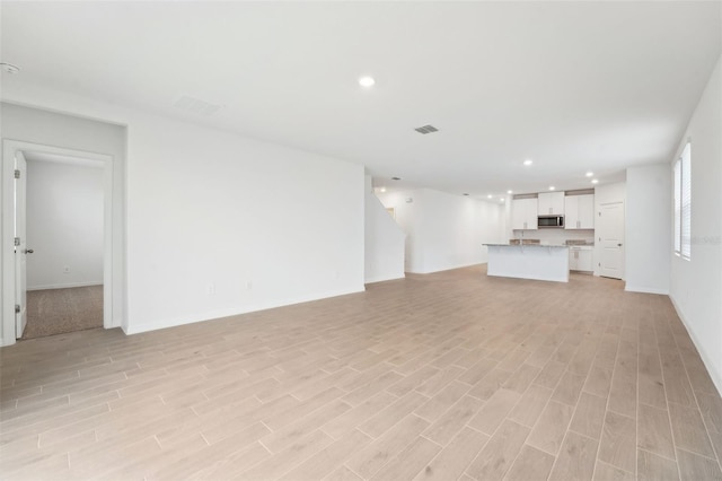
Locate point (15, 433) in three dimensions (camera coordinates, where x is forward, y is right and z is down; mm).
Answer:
(1818, -2118, 1178)

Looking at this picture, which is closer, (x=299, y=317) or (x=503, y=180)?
(x=299, y=317)

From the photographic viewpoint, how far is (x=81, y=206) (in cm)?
680

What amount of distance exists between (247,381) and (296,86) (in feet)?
9.19

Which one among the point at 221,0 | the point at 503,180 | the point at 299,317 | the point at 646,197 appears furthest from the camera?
the point at 503,180

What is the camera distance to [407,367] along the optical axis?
2721mm

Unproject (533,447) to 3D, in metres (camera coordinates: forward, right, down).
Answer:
(1.68, 0.97, 1.17)

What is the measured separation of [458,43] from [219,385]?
3306 mm

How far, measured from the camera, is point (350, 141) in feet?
15.8

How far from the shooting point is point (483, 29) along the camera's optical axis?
7.07 ft

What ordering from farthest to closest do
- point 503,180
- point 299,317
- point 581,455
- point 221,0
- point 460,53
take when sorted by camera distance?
1. point 503,180
2. point 299,317
3. point 460,53
4. point 221,0
5. point 581,455

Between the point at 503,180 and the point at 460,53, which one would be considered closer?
the point at 460,53

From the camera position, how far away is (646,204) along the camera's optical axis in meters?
6.25

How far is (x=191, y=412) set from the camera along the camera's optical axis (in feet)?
6.64

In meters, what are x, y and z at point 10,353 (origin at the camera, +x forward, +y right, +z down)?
(3.02, -3.57, 1.15)

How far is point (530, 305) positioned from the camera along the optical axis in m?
5.15

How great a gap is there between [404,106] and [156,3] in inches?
94.0

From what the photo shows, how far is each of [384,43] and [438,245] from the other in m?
8.21

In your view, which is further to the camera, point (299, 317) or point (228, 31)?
point (299, 317)

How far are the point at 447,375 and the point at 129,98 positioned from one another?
438 cm

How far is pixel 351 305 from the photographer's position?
5172 millimetres

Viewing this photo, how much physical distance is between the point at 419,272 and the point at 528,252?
3.14 meters

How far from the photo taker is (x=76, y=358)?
2932 millimetres
